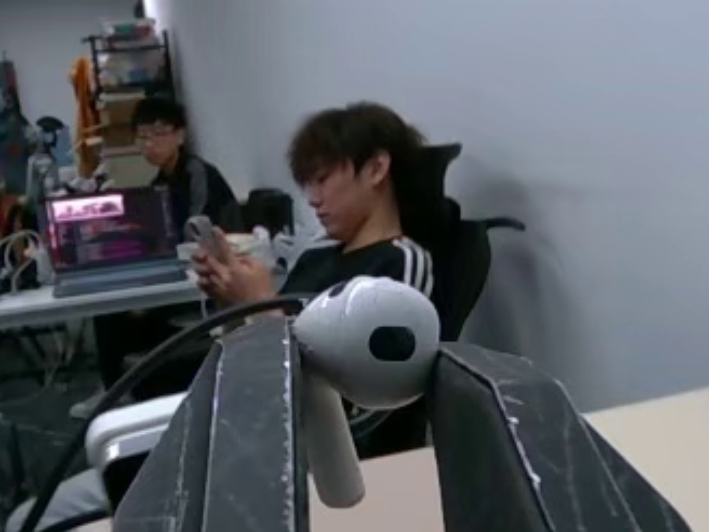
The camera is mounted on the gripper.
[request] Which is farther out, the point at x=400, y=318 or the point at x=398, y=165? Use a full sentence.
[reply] Depth comparison of the point at x=400, y=318 and the point at x=398, y=165: the farther is the point at x=398, y=165.
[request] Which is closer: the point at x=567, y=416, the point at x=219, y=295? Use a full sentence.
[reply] Measured from the camera, the closer of the point at x=567, y=416 and the point at x=219, y=295 is the point at x=567, y=416.
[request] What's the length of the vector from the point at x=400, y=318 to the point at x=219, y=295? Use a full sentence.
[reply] A string stretched from the point at x=400, y=318 to the point at x=219, y=295 would measure 4.2 ft.
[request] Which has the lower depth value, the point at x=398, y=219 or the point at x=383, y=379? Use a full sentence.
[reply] Of the point at x=398, y=219 and the point at x=383, y=379, the lower depth value goes to the point at x=383, y=379.
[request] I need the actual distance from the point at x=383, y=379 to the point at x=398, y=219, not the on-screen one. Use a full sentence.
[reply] The segment joining the point at x=383, y=379 and the point at x=398, y=219 has a length of 4.3 ft.
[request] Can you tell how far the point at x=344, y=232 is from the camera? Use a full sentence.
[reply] The image puts the point at x=344, y=232 at a depth of 4.6 ft.
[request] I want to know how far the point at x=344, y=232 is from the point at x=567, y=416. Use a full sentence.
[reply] From the point at x=344, y=232 to the point at x=567, y=416 it is 4.4 ft.
